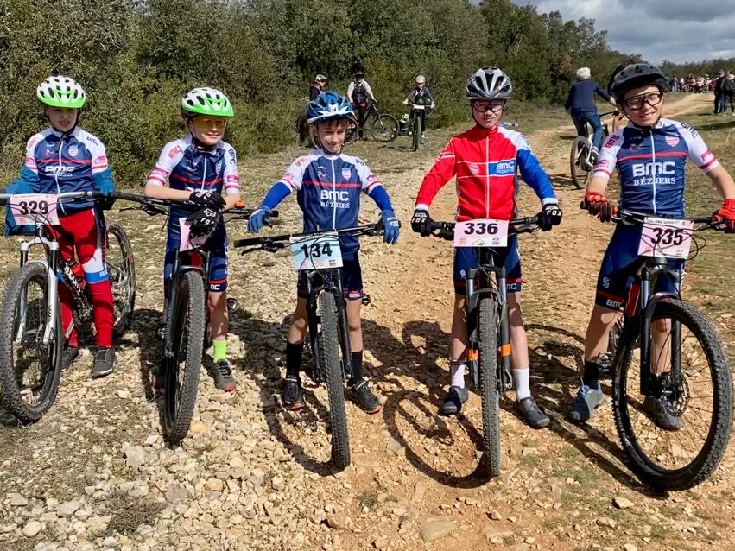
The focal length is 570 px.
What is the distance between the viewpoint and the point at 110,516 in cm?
334

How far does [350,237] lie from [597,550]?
245 centimetres

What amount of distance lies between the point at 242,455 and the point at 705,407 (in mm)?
3437

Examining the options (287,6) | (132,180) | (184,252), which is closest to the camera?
(184,252)

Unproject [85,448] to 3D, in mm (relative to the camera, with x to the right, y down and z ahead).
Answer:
(-1928, 1183, 3888)

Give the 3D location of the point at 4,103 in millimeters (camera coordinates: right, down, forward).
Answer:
(-8363, -3973, 12742)

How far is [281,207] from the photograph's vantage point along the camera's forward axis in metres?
10.9

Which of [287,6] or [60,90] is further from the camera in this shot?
[287,6]

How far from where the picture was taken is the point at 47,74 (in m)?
13.6

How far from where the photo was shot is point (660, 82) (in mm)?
3696

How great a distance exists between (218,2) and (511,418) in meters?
23.3

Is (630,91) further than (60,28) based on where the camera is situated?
No

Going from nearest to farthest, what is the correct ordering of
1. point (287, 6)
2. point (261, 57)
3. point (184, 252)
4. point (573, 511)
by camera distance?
point (573, 511) < point (184, 252) < point (261, 57) < point (287, 6)

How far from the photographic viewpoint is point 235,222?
945 centimetres

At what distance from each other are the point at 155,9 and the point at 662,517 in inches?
872

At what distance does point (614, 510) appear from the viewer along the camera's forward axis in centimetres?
340

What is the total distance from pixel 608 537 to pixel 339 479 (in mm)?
1620

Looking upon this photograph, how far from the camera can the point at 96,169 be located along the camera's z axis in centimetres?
456

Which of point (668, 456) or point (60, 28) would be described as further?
point (60, 28)

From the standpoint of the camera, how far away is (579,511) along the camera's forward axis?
3.41 meters

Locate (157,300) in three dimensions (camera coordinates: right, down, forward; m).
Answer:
(-2.43, 0.29, 6.53)

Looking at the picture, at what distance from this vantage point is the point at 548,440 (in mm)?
4082

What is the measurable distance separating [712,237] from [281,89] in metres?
19.6
